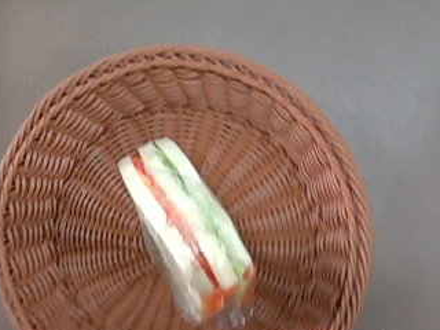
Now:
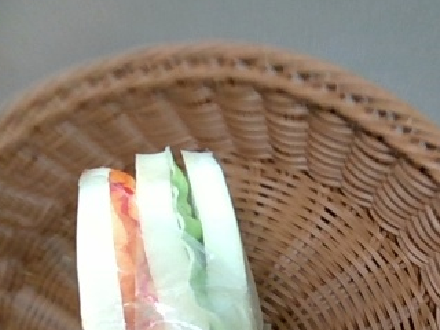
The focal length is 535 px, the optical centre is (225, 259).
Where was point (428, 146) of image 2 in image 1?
[263, 79]
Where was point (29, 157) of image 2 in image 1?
[51, 134]
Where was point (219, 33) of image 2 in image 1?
[139, 35]
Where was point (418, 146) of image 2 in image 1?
[258, 80]
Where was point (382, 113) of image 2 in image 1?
[236, 66]
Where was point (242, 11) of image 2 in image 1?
[149, 18]
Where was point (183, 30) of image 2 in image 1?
[117, 38]
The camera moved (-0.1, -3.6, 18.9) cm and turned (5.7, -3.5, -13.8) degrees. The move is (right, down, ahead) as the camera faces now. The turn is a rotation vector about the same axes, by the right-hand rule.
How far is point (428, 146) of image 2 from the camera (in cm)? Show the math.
Same point in image 1: (263, 79)
Lens distortion: small
Without the rotation = (263, 79) rotated by (-5.7, 3.5, 13.8) degrees = (329, 152)
Disparity in x = 329 - 428 = -99 px
Pixels from centre = 329 - 225 = 104 px
Depth = (focal length * move right - pixels from centre * move ahead) / disparity = (535 * (-0.1) - 104 * 18.9) / (-99) = (-53.5 - 1965.6) / (-99) = -2019.1 / (-99) = 20.4 cm
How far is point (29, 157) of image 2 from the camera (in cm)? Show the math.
Same point in image 1: (51, 134)
Lens distortion: small
Without the rotation = (51, 134) rotated by (-5.7, 3.5, 13.8) degrees = (117, 158)
Disparity in x = 117 - 29 = 88 px
Pixels from centre = 117 - 225 = -108 px
Depth = (focal length * move right - pixels from centre * move ahead) / disparity = (535 * (-0.1) - (-108) * 18.9) / 88 = (-53.5 - (-2041.2)) / 88 = 1987.7 / 88 = 22.6 cm
